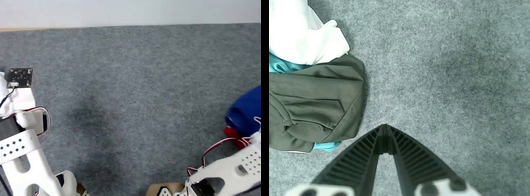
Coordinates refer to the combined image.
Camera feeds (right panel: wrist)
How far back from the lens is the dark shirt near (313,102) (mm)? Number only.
212
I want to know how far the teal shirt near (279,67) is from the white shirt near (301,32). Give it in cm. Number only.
4.6
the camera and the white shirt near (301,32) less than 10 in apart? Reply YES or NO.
YES.
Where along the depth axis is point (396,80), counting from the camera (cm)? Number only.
24.2
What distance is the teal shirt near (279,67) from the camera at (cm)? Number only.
20.4
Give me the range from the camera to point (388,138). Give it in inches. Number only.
4.9
